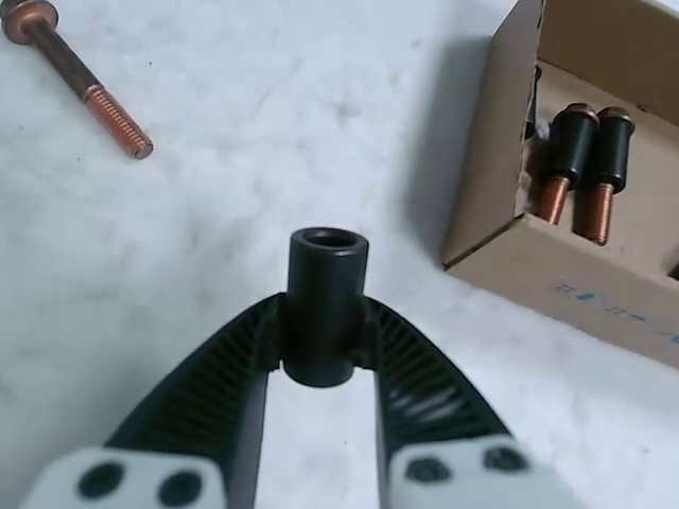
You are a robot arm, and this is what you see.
- spatial distance the black sleeve near column 327, row 279 to the surface at column 500, row 34 (inches): 8
- the black sleeve near column 327, row 279 vs the cardboard box near column 484, row 159 closest: black sleeve
- lens-to-surface at column 366, row 30 distance (inches): 9
- distance between the cardboard box near column 484, row 159 and the surface at column 366, row 30 (inches): 4
- distance from the surface at column 666, row 111 to the surface at column 263, row 398 (inches): 10
- the surface at column 500, row 34 depth estimate (inches): 10
